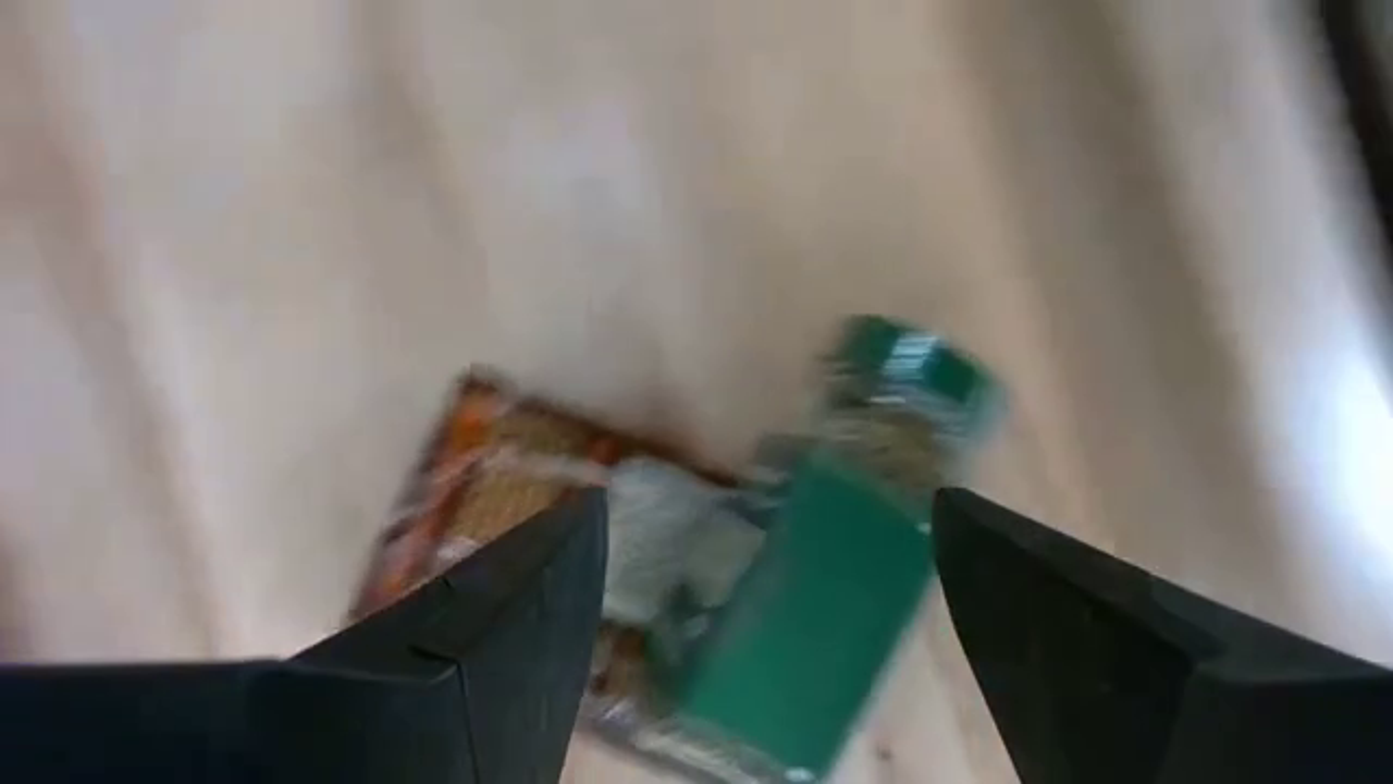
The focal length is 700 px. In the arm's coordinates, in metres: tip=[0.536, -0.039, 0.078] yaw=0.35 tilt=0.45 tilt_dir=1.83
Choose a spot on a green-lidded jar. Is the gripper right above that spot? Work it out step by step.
Green-lidded jar: at (839, 576)
Spot straight below the gripper: (732, 489)
Error right in the image ~ 0.019 m
Error up in the image ~ -0.017 m
Image right, in the arm's axes = (cos(yaw), sin(yaw)) = (cos(0.35), sin(0.35)) = (0.939, 0.343)
Image up, in the arm's axes = (-sin(yaw), cos(yaw)) = (-0.343, 0.939)
Move = error right * image right + error up * image up = 0.019 * (0.939, 0.343) + (-0.017) * (-0.343, 0.939) = (0.024, -0.009) m
New position = tip + move = (0.536, -0.039) + (0.024, -0.009) = (0.560, -0.048) m
Distance to move = sqrt(0.024**2 + (-0.009)**2) = 0.026 m
Lined up (within 0.02 m)? 0.026 >= 0.02, so no
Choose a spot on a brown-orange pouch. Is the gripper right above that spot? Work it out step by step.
Brown-orange pouch: at (499, 484)
Spot straight below the gripper: (732, 489)
Error right in the image ~ -0.061 m
Error up in the image ~ 0.001 m
Image right, in the arm's axes = (cos(yaw), sin(yaw)) = (cos(0.35), sin(0.35)) = (0.939, 0.343)
Image up, in the arm's axes = (-sin(yaw), cos(yaw)) = (-0.343, 0.939)
Move = error right * image right + error up * image up = -0.061 * (0.939, 0.343) + 0.001 * (-0.343, 0.939) = (-0.058, -0.020) m
New position = tip + move = (0.536, -0.039) + (-0.058, -0.020) = (0.478, -0.059) m
Distance to move = sqrt((-0.058)**2 + (-0.020)**2) = 0.061 m
Lined up (within 0.02 m)? 0.061 >= 0.02, so no
